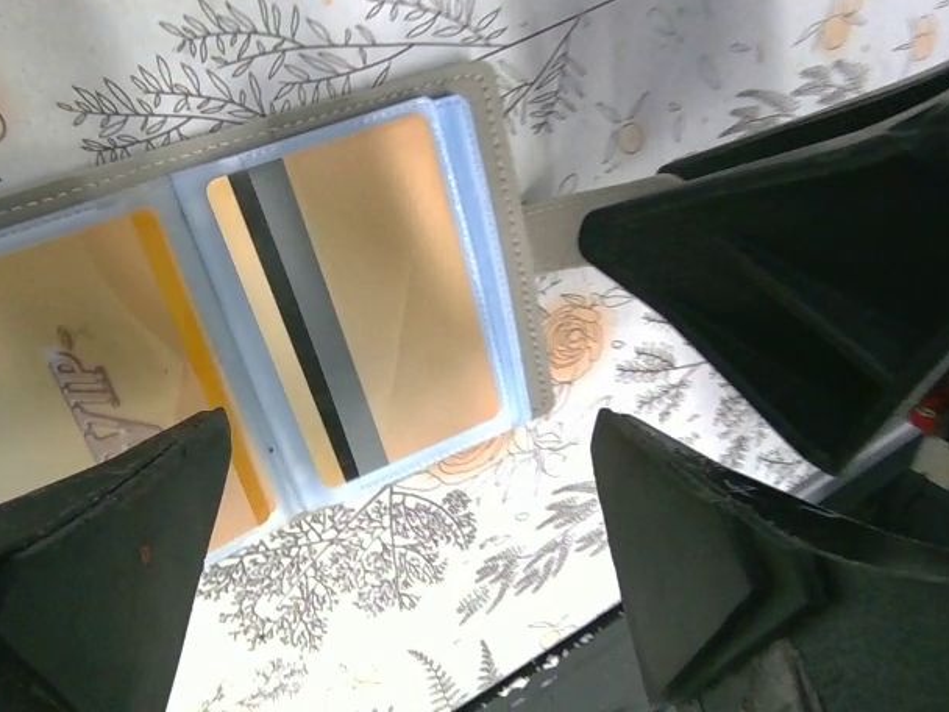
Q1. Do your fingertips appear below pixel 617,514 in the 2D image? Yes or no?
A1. no

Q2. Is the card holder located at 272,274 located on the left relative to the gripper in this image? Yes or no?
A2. yes

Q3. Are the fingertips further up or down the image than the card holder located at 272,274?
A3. down

